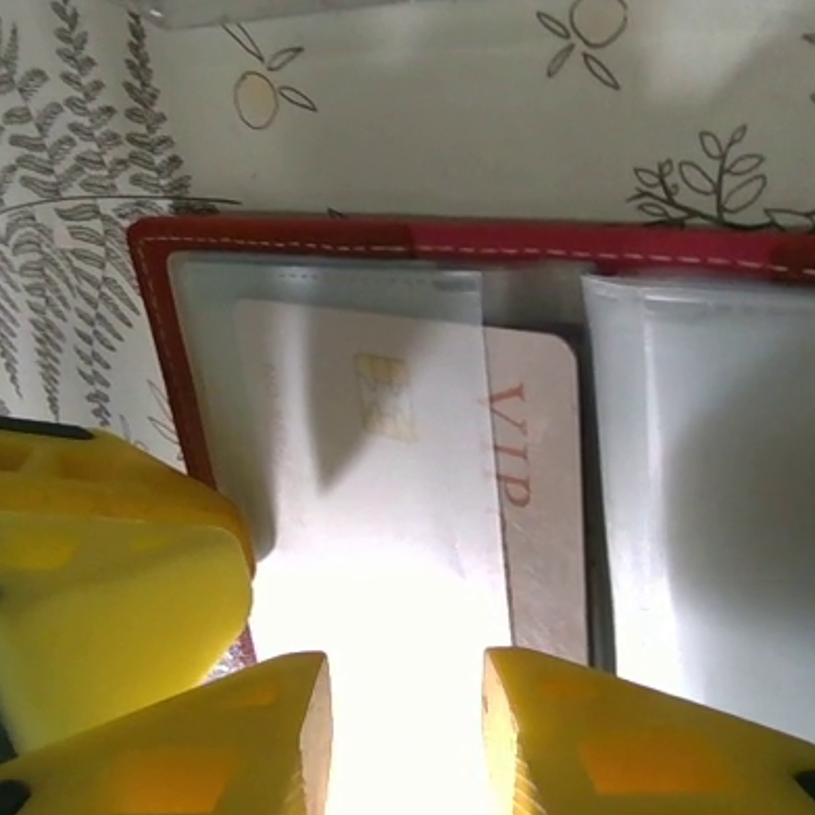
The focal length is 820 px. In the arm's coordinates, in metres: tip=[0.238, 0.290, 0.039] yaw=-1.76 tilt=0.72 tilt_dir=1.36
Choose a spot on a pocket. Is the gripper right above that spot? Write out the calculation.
Pocket: pixel (392, 484)
Where the gripper would land: (504, 602)
Offset right in the picture ≈ -0.018 m
Offset up in the picture ≈ 0.011 m
Picture right, in the arm's axes = (cos(yaw), sin(yaw)) = (cos(-1.76), sin(-1.76)) = (-0.188, -0.982)
Picture up, in the arm's axes = (-sin(yaw), cos(yaw)) = (0.982, -0.188)
Move = offset right × picture right + offset up × picture up = -0.018 × (-0.188, -0.982) + 0.011 × (0.982, -0.188) = (0.014, 0.016) m
New position = tip + move = (0.238, 0.290) + (0.014, 0.016) = (0.252, 0.306) m
Length of the move = √(0.014² + 0.016²) = 0.021 m
Lined up (within 0.02 m)? 0.021 ≥ 0.02, so no
